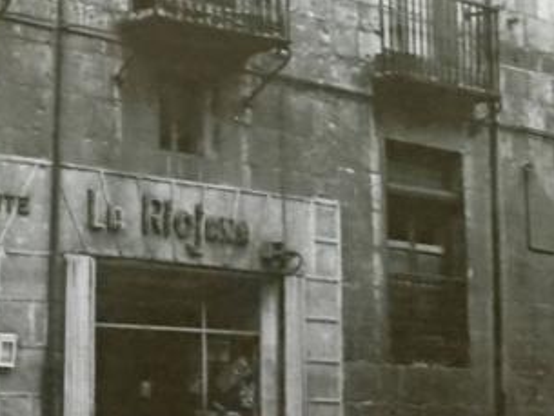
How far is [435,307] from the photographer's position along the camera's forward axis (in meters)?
17.7

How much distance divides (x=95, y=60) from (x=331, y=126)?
309 centimetres

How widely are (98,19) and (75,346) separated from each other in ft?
10.2

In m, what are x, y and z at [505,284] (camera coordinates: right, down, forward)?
(2.67, 0.89, 18.39)

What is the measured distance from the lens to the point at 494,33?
61.1ft

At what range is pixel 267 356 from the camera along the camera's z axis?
1599 centimetres

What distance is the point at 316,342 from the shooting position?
53.2 feet

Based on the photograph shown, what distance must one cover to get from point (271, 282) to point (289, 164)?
4.14 feet

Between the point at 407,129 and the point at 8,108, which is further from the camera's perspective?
the point at 407,129

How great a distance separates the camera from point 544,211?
62.4ft

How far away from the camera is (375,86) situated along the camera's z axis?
1720cm

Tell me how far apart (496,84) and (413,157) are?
1.54 metres

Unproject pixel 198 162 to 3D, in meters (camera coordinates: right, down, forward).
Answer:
(-0.77, -0.45, 15.51)

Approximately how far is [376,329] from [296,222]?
1543mm

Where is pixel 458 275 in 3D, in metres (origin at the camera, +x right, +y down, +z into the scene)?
(2.07, 0.77, 17.95)

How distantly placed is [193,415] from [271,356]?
101 centimetres

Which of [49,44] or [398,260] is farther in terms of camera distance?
[398,260]

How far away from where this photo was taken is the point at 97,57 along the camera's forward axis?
14788 mm

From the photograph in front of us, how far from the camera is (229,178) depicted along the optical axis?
15757mm

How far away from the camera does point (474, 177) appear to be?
59.8 feet
